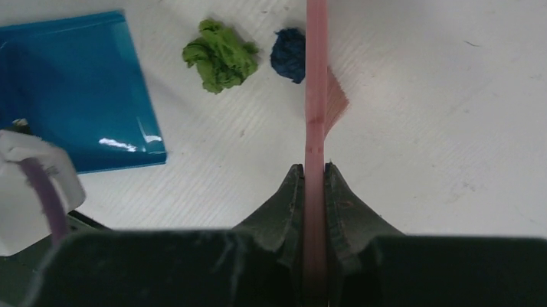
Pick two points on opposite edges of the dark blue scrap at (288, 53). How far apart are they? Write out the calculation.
Real size ≈ 3.5 cm
Opposite edges: (288, 28), (288, 77)
Apparent size = 77 − 28 = 49 px
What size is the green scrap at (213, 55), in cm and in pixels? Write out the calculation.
Real size ≈ 4.7 cm
Opposite edges: (193, 41), (246, 77)
Apparent size = √((246 − 193)² + (77 − 41)²) = 64 px
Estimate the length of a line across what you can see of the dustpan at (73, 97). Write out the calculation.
Real size ≈ 13.0 cm
Opposite edges: (62, 20), (84, 172)
Apparent size = √((84 − 62)² + (172 − 20)²) = 154 px
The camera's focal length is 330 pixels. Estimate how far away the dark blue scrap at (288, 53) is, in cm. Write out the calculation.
Distance from the camera = focal length × real size / apparent size = 330 × 3.5 / 49 = 23.6 cm
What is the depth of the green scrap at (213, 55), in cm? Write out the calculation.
Distance from the camera = focal length × real size / apparent size = 330 × 4.7 / 64 = 24.2 cm
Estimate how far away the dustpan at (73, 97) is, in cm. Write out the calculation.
Distance from the camera = focal length × real size / apparent size = 330 × 13.0 / 154 = 27.9 cm
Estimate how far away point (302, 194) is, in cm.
10.3
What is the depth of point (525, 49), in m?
0.259
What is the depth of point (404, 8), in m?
0.245
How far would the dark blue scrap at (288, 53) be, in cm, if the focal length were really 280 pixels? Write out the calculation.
Distance from the camera = focal length × real size / apparent size = 280 × 3.5 / 49 = 20.0 cm
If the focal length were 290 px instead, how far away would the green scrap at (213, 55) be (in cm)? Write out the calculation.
Distance from the camera = focal length × real size / apparent size = 290 × 4.7 / 64 = 21.3 cm
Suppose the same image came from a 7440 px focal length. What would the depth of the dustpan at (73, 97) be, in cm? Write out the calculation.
Distance from the camera = focal length × real size / apparent size = 7440 × 13.0 / 154 = 628.1 cm
